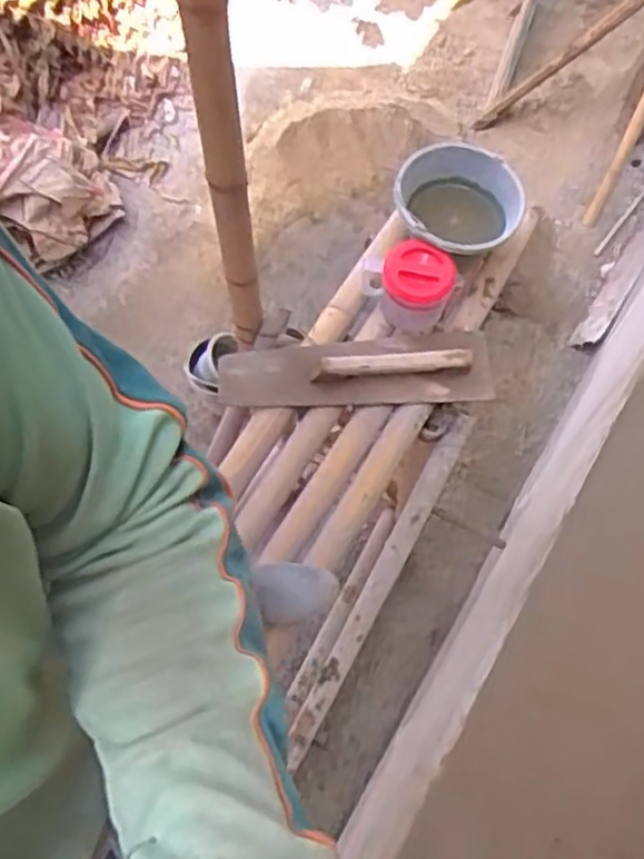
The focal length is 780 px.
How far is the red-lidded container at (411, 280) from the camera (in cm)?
151.3
